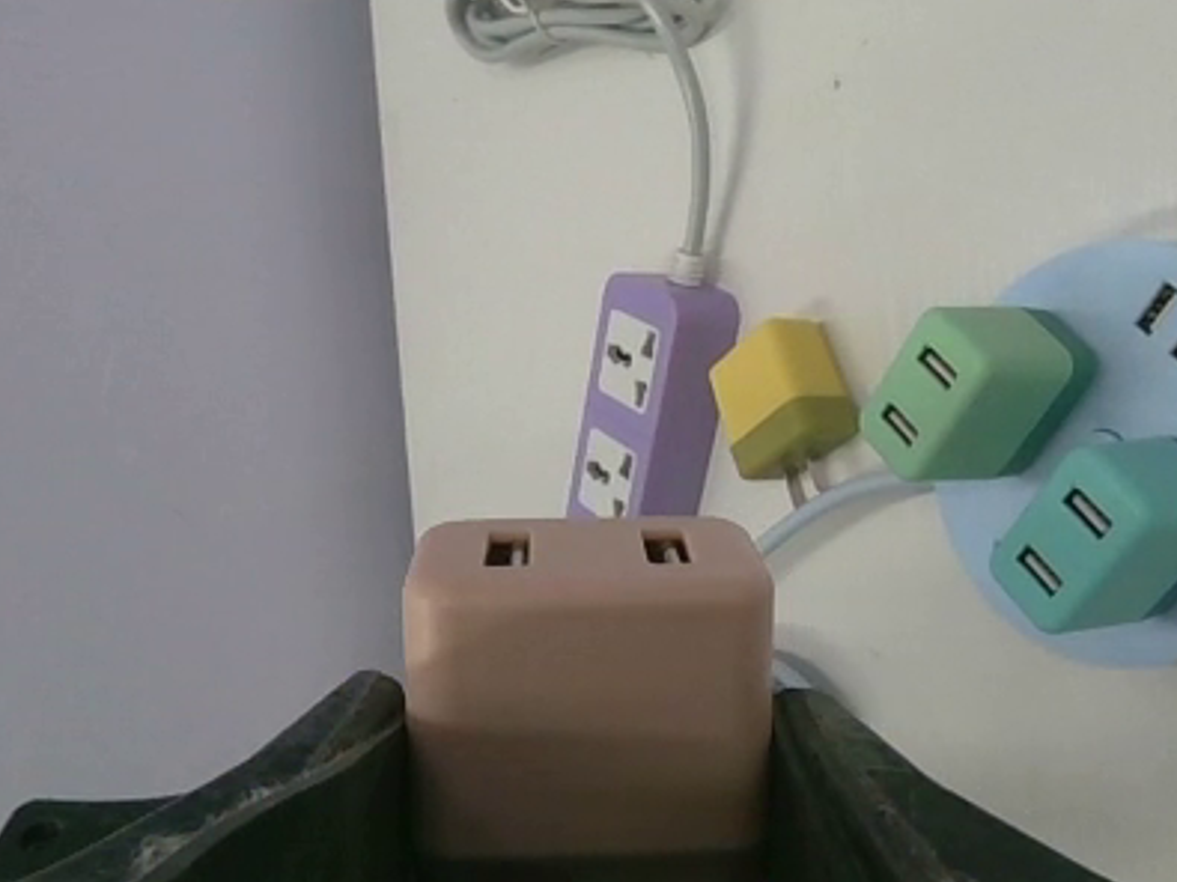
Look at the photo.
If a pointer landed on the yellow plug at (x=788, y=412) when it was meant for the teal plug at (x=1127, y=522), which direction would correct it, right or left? Right
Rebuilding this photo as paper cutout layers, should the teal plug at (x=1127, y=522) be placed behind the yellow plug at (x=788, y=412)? No
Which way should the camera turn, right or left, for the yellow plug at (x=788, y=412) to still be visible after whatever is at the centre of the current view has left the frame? Right
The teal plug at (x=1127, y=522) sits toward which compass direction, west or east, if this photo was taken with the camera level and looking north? East
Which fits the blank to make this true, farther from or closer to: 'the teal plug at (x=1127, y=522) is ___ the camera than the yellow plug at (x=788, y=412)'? Closer to
